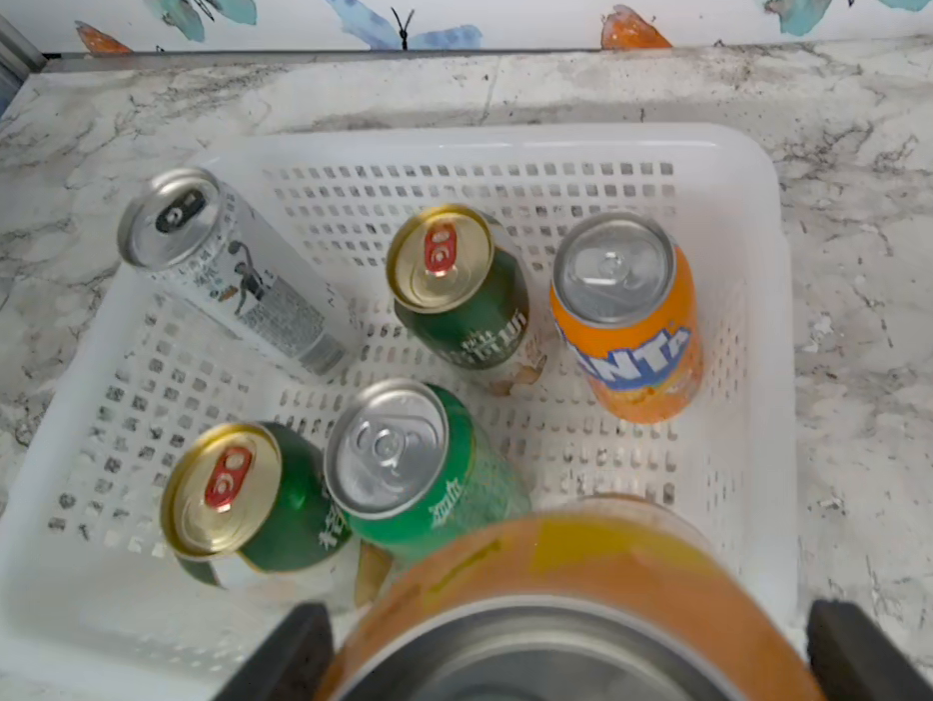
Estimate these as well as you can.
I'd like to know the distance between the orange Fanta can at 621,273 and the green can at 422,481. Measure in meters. 0.111
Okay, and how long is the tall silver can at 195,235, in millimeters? 144
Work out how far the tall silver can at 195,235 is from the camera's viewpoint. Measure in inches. 11.9
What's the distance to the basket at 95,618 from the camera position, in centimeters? 30.4
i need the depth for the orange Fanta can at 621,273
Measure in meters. 0.282
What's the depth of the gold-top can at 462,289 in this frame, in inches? 11.8
